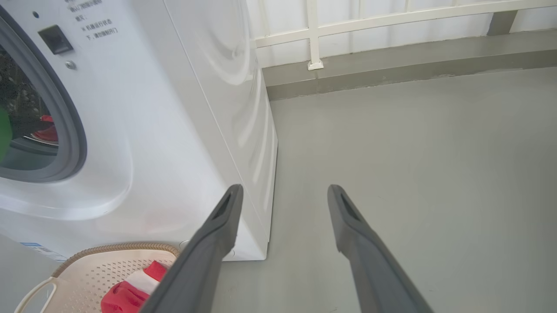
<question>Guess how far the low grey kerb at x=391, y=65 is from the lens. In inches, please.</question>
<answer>35.8 inches</answer>
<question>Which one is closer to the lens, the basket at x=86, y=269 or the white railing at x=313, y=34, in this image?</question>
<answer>the basket</answer>
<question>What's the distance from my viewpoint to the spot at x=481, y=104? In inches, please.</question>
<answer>28.0 inches</answer>
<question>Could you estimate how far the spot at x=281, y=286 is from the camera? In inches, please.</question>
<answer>16.4 inches</answer>
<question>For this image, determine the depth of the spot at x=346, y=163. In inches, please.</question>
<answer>24.8 inches</answer>
